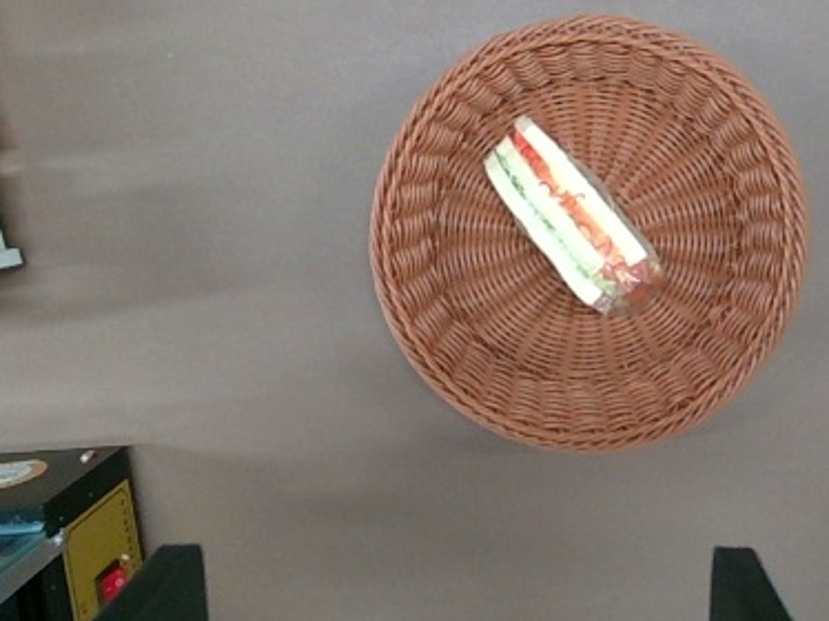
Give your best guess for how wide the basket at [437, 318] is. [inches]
11.4in or so.
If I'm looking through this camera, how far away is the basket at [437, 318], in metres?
That's 0.618m.
